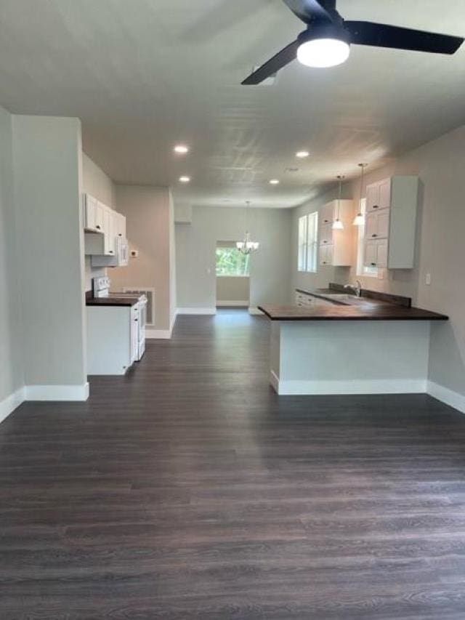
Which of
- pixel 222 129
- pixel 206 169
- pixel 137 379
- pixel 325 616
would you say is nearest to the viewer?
pixel 325 616

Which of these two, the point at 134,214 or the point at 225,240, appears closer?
the point at 134,214

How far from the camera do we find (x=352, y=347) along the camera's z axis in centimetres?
461

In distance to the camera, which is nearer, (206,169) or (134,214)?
(206,169)

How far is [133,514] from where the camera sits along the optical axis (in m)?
2.37

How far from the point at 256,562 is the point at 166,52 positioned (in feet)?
9.61

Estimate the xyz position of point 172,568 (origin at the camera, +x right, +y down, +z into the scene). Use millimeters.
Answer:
(-278, 1201, 1957)

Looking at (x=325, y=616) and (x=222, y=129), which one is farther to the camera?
(x=222, y=129)

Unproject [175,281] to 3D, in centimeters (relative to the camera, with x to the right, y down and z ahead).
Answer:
(-141, -70, 1043)

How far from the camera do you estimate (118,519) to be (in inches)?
91.4

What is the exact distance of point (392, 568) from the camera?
199 cm

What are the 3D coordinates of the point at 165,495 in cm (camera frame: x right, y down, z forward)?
(-41, 113, 257)

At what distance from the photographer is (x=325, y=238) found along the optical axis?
7.23 m

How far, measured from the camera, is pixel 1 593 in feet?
5.92

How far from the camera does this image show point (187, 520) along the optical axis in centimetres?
233

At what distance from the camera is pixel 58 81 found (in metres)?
3.07

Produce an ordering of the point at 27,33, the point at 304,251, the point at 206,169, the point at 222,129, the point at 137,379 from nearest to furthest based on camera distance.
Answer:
the point at 27,33
the point at 222,129
the point at 137,379
the point at 206,169
the point at 304,251

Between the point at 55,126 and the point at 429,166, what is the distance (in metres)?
3.86

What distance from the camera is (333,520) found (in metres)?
2.34

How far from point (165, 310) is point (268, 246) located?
455cm

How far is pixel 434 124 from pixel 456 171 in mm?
520

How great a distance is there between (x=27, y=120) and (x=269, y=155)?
8.74 ft

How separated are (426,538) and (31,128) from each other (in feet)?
14.4
